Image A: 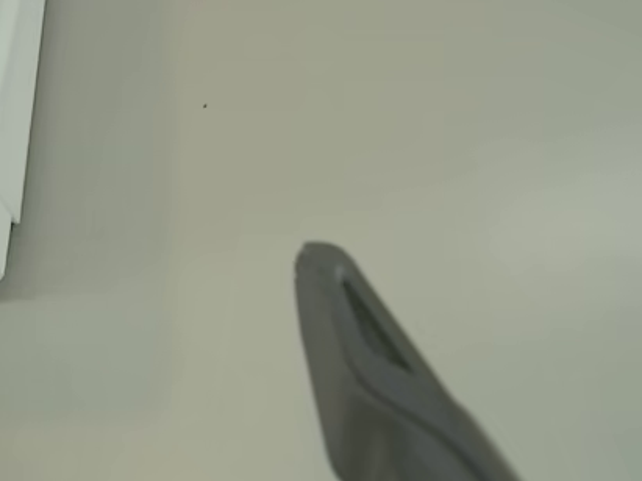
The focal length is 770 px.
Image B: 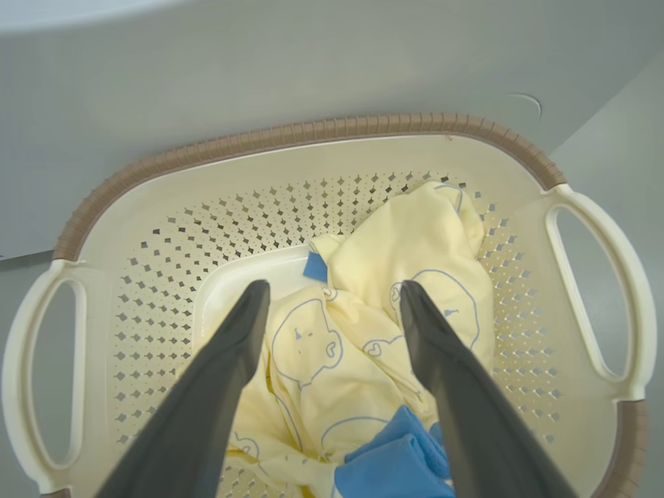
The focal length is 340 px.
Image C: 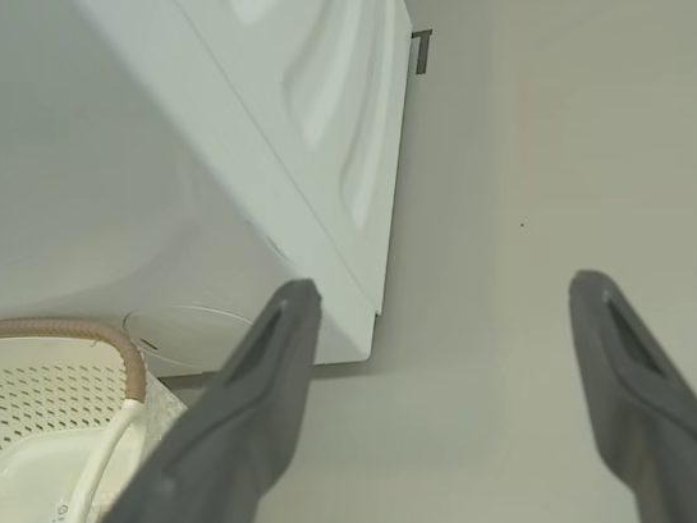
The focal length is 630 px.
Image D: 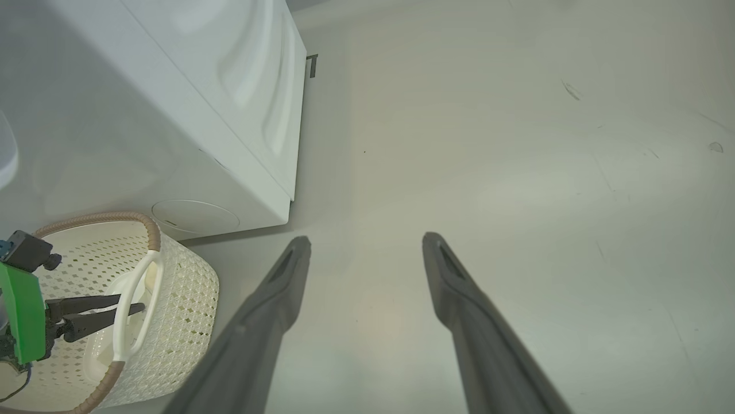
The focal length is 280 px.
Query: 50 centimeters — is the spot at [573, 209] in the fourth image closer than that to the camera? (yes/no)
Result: yes
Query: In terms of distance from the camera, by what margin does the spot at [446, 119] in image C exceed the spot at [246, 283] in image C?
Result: Close to 21.9 centimeters.
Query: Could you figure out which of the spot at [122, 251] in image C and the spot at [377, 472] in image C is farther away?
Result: Farther: the spot at [377, 472] in image C
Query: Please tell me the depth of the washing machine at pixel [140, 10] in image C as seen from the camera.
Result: That's 27.8 centimeters.
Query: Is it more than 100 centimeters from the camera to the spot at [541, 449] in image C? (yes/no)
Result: no
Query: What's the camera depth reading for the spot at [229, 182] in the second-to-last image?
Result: It's 33.4 centimeters away.
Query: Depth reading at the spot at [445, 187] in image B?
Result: Maybe 26.1 centimeters.
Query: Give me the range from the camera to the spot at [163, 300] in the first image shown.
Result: Roughly 44.1 centimeters from the viewpoint.
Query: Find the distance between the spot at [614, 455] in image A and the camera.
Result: Somewhere near 40.2 centimeters.
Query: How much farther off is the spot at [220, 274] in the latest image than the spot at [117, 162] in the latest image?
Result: It's 16.5 centimeters farther away.
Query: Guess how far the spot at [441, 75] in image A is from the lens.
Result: 50.2 centimeters.
